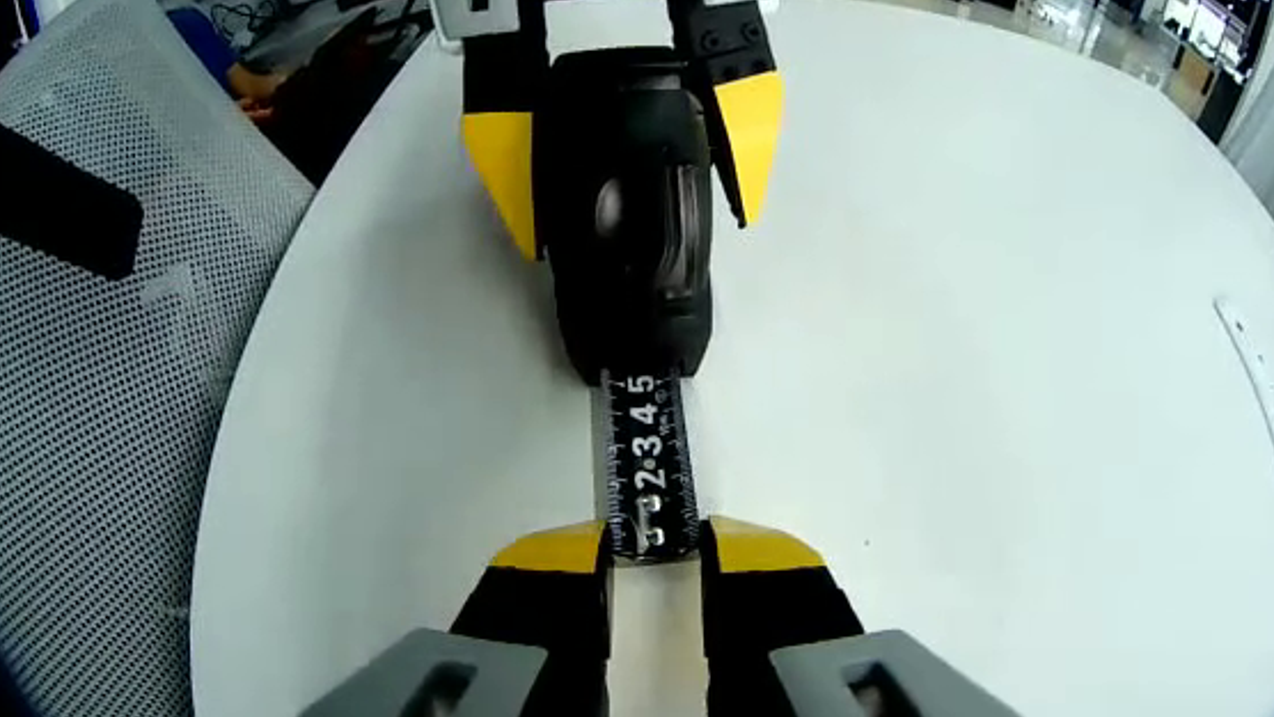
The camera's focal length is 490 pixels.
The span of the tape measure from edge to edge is 0.9 inches.
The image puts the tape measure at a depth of 4.9 inches.
